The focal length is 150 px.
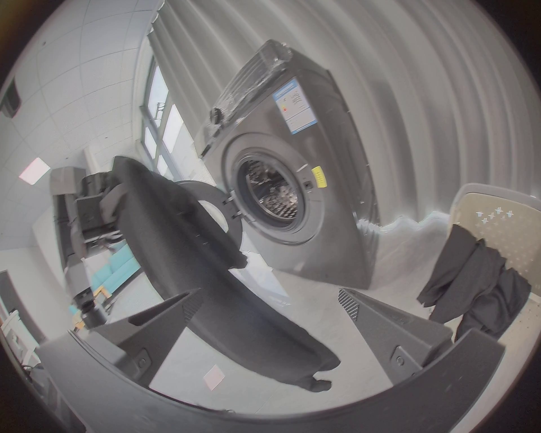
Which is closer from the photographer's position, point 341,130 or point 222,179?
point 341,130

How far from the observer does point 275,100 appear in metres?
0.290

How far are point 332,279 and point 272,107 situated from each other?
63.4 cm

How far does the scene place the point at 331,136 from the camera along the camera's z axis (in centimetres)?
29.0

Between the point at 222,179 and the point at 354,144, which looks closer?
the point at 354,144

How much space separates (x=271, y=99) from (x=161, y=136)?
2874 mm

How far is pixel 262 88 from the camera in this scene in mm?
282

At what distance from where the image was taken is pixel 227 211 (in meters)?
0.644

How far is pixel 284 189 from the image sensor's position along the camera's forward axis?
0.859 metres

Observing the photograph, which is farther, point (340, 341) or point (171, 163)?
point (171, 163)

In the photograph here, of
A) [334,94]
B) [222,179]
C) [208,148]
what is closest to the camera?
[334,94]

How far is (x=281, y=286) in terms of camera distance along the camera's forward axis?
2.368ft

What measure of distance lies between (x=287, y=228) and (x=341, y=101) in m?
0.559

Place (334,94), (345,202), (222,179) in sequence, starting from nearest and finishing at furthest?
(345,202) → (334,94) → (222,179)

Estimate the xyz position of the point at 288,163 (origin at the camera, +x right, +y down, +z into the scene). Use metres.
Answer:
(0.049, -0.145, 0.390)

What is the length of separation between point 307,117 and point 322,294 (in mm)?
644

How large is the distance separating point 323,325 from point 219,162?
0.763 metres

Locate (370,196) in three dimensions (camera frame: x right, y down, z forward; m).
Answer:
(0.400, -0.078, 0.515)

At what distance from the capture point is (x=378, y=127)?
505 millimetres

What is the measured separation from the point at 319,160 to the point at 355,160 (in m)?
0.184

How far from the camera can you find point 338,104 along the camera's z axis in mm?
403

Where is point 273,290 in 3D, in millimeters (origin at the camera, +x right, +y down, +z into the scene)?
(12, 394, 725)

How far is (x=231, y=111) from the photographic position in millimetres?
372
